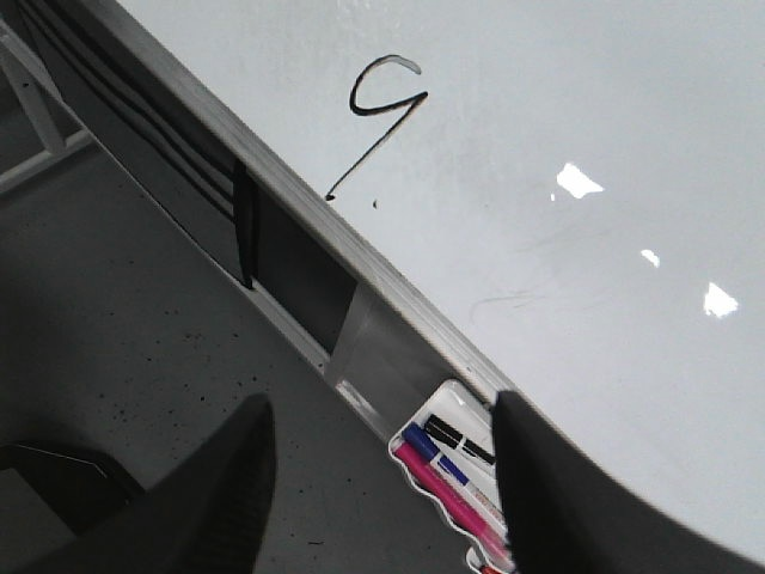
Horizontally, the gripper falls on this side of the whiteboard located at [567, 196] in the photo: left
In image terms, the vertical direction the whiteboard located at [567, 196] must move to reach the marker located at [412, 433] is down.
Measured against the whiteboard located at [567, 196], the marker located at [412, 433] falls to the left in the image.
